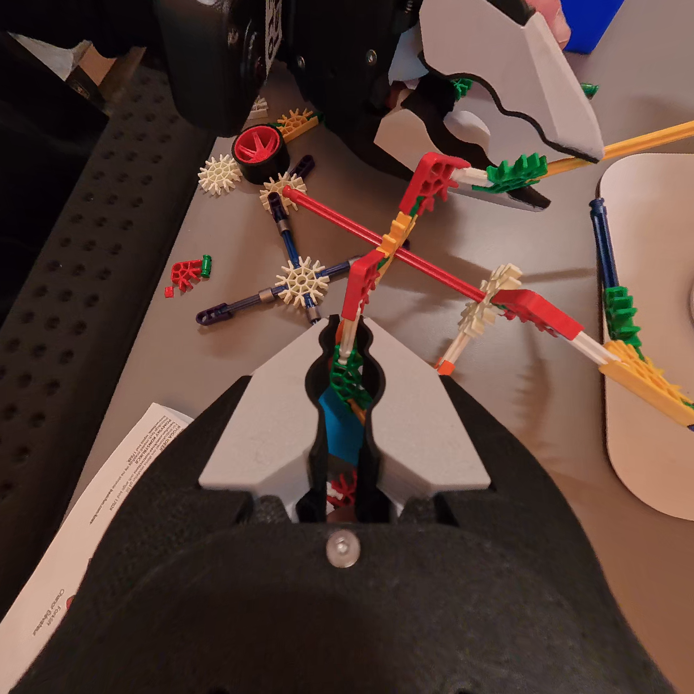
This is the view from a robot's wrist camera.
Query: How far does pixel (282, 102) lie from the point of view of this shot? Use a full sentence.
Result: From the viewpoint of this photo, pixel (282, 102) is 264 millimetres away.
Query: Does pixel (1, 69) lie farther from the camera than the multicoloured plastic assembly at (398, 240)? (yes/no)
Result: Yes
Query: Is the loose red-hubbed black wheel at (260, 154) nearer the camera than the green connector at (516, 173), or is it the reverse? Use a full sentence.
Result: For the loose red-hubbed black wheel at (260, 154) versus the green connector at (516, 173), closer to the camera is the green connector.
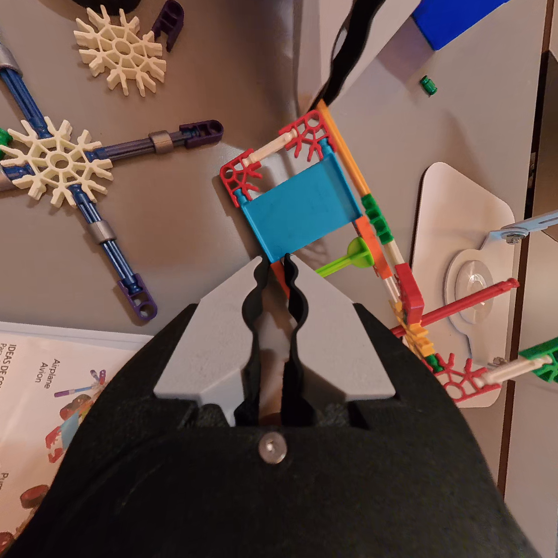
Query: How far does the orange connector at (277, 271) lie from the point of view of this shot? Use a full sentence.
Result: From the viewpoint of this photo, the orange connector at (277, 271) is 148 millimetres away.
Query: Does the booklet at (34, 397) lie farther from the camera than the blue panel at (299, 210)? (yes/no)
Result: No
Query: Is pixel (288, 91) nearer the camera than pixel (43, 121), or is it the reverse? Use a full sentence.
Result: For pixel (288, 91) versus pixel (43, 121), closer to the camera is pixel (43, 121).
